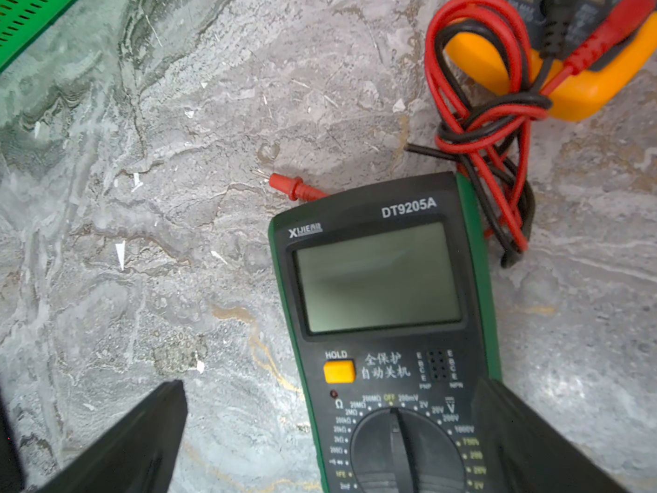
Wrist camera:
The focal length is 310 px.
The gripper-frame move from the fingertips to the dark green multimeter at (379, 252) is 1.8 centimeters to the right, 2.1 centimeters up and 4.5 centimeters forward.
